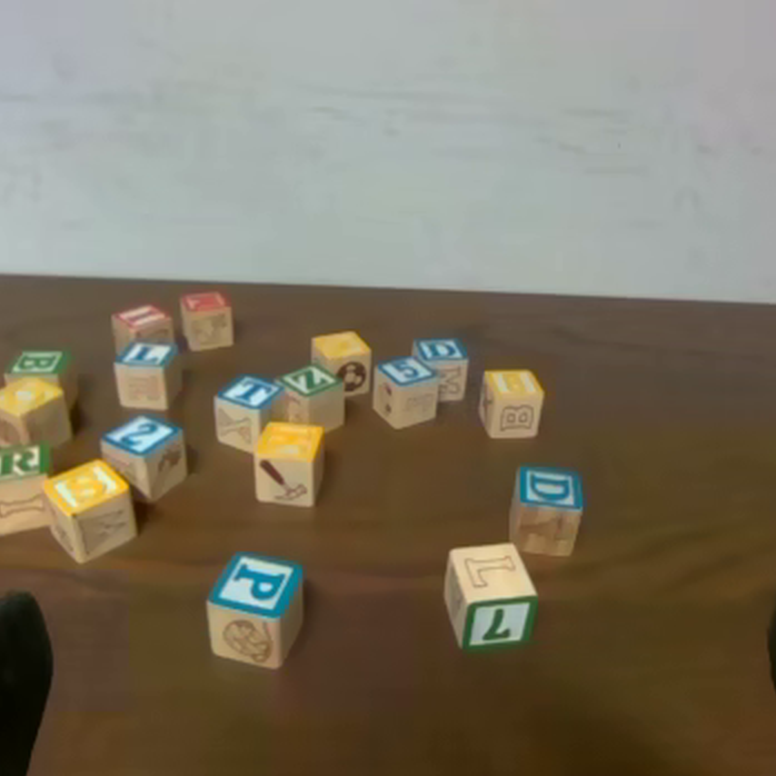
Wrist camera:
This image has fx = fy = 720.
Input: Left or right of the claw is the green-lettered cube located at [492, 594]?
Output: Right.
